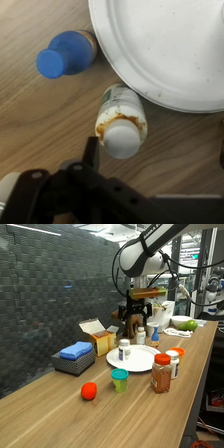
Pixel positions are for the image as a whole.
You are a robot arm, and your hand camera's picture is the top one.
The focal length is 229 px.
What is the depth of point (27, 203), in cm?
8.9
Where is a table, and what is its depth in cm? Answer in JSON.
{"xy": [11, 124], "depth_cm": 26.1}
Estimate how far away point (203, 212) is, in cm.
8.7
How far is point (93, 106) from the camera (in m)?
0.252
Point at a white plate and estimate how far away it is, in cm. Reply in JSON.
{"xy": [182, 68], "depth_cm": 23.3}
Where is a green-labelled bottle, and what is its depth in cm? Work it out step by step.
Position in the image: (121, 121)
Opposite edges: (97, 114), (147, 128)
Size in the image = sqrt((147 - 97)^2 + (128 - 114)^2) = 52 px
Physical size: about 4.0 cm
Depth = focal length * physical size / size in the image = 229 * 4.0 / 52 = 17.6 cm
